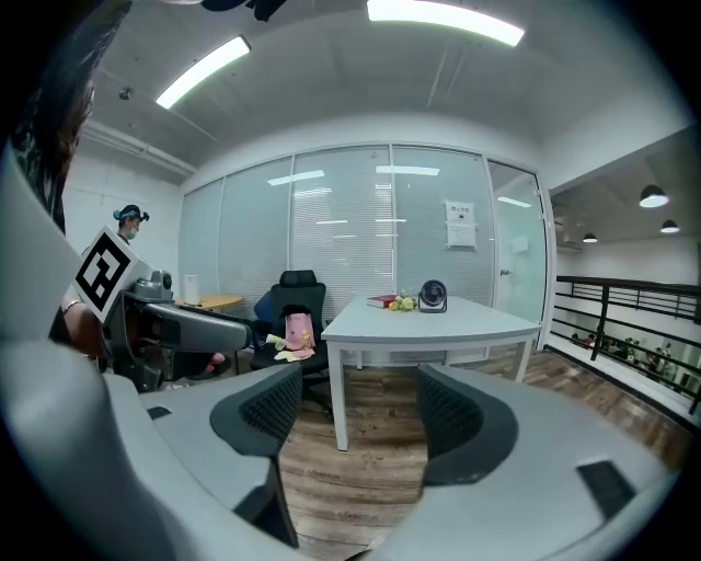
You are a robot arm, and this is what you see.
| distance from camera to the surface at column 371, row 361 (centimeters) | 167 |
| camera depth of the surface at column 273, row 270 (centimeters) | 175 |
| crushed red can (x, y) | Not found |
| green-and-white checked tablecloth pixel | Not in view |
